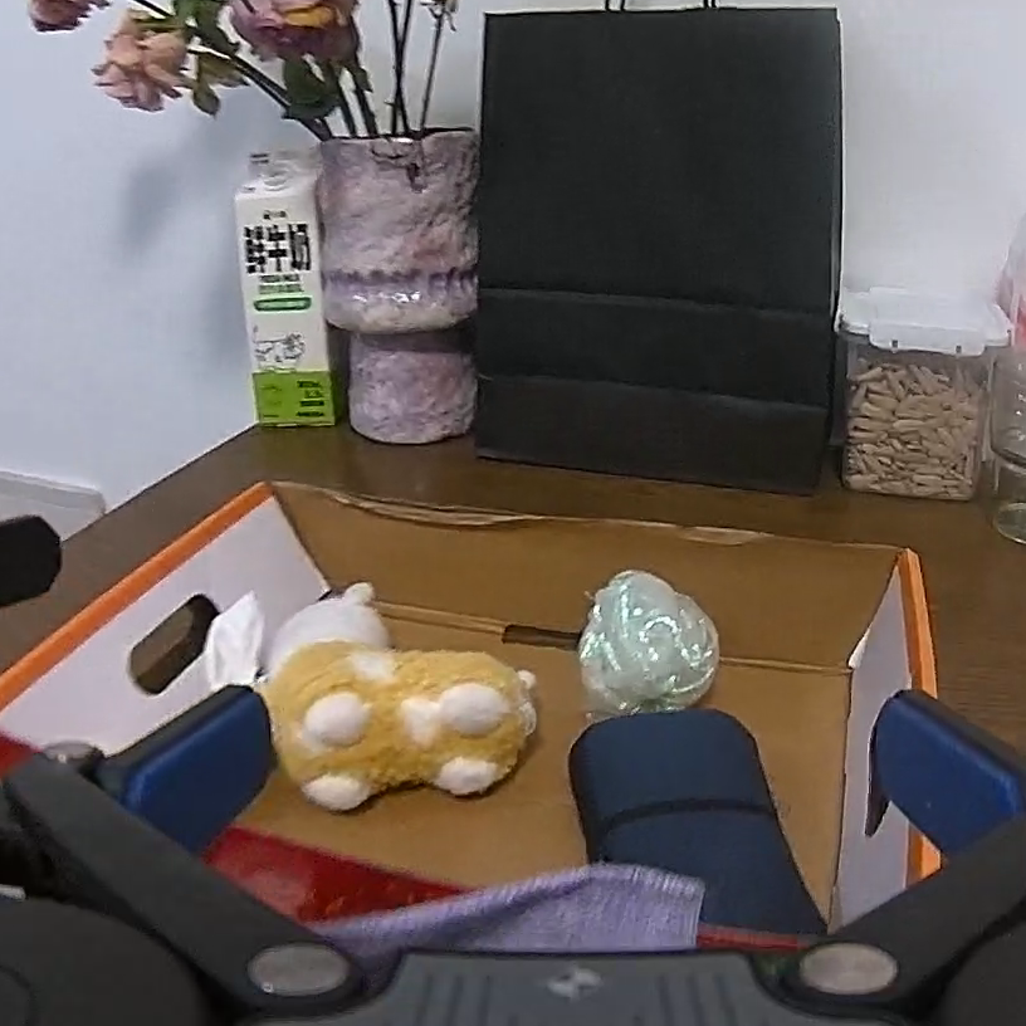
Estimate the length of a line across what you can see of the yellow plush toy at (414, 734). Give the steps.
Actual span ≈ 10.3 cm
Edges: (275, 659), (502, 782)
Apparent span = sqrt((502 - 275)^2 + (782 - 659)^2) = 258 px
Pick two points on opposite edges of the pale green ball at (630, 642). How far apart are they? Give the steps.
Actual span ≈ 6.0 cm
Edges: (576, 649), (717, 633)
Apparent span = sqrt((717 - 576)^2 + (649 - 633)^2) = 142 px
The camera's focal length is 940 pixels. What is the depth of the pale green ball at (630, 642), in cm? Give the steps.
Distance from the camera = focal length * actual span / apparent span = 940 * 6.0 / 142 = 39.7 cm
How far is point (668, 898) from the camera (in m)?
0.204
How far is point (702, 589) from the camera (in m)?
0.434
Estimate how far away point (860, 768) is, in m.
0.348
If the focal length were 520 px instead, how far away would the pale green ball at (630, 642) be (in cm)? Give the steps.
Distance from the camera = focal length * actual span / apparent span = 520 * 6.0 / 142 = 22.0 cm
